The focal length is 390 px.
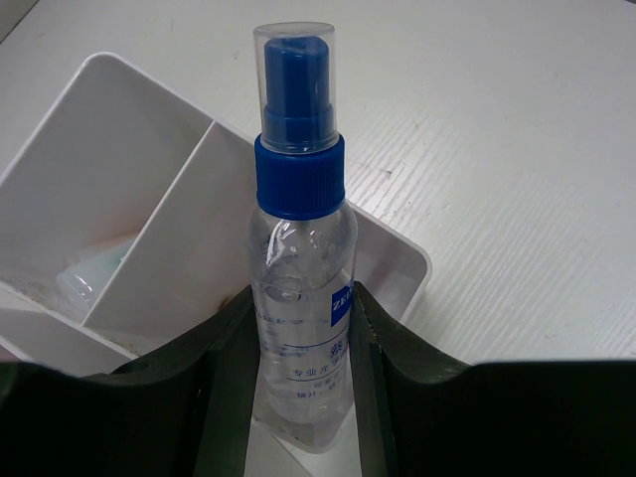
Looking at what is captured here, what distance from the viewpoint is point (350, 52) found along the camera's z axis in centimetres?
28.2

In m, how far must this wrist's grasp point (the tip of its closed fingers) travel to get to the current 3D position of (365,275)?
0.09

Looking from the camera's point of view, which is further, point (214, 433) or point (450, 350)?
point (450, 350)

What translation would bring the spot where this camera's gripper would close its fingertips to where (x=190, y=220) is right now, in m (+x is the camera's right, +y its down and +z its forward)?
(-0.049, -0.028, 0.015)

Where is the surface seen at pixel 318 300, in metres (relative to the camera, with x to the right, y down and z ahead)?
(0.000, 0.017, 0.115)

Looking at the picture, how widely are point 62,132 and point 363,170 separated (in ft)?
0.55

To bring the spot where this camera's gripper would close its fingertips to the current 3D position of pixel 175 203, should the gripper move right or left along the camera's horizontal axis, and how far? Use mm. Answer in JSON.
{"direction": "left", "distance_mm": 52}

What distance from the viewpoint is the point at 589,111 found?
23.4 centimetres

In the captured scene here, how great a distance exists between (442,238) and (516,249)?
0.135 feet

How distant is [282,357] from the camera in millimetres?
129

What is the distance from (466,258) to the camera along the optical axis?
0.23 m

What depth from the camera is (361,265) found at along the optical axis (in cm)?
23.5

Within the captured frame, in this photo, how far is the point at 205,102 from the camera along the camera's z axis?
0.30m

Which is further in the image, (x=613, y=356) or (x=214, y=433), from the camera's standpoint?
(x=613, y=356)

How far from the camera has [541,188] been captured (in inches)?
9.02

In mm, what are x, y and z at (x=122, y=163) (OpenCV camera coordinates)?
(-87, -34, 172)

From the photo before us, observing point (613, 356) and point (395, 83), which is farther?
point (395, 83)

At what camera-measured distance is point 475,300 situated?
222 mm

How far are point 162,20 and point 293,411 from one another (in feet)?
1.11

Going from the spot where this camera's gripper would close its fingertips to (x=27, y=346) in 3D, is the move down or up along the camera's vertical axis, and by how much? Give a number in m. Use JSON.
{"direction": "down", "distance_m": 0.019}

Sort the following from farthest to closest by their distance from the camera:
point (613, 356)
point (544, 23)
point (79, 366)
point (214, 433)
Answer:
point (544, 23) > point (613, 356) > point (79, 366) > point (214, 433)

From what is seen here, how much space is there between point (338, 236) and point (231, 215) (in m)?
0.09

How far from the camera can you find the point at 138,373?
0.07 meters

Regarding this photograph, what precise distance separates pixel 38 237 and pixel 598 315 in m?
0.27

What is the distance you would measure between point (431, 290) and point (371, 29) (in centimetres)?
19.2

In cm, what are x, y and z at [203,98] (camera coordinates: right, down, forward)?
(-9.0, -11.0, 30.1)

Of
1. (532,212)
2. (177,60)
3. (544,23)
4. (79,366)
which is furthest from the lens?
(177,60)
